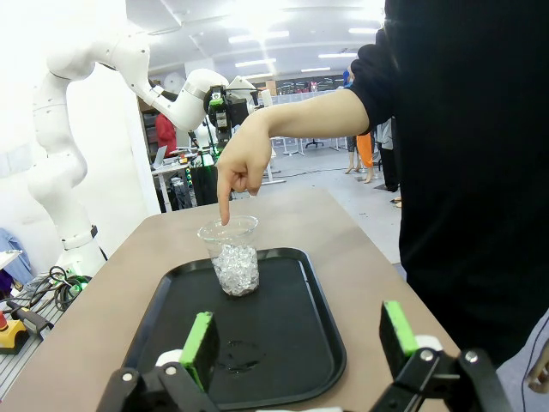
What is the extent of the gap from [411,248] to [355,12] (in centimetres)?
495.5

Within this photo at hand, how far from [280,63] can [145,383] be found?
19.643 feet

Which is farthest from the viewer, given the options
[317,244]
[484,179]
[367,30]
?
[367,30]

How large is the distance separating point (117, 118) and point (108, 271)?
4.809ft

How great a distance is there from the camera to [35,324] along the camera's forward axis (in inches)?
22.78

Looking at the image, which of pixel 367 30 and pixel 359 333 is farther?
pixel 367 30

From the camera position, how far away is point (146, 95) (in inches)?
30.18

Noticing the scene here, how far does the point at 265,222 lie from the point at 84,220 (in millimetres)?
540

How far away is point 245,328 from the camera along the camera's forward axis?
0.37m

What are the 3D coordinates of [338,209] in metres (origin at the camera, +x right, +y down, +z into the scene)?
(0.167, -0.017, 0.730)

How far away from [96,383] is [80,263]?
60.9 cm

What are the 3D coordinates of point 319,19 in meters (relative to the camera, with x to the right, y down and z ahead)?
(0.824, -3.148, 4.280)

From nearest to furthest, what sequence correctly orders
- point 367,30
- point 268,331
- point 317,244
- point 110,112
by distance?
1. point 268,331
2. point 317,244
3. point 110,112
4. point 367,30

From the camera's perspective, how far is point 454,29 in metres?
0.26

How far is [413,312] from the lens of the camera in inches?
13.25

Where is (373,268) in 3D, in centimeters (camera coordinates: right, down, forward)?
(15.9, 7.9, 45.1)

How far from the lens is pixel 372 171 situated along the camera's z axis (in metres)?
4.58

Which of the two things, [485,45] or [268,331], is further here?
[268,331]

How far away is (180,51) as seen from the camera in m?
4.80

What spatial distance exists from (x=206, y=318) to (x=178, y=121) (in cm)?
76.9

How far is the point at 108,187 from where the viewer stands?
1.85m

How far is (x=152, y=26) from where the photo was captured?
350.2 cm

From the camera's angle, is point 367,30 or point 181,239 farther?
point 367,30
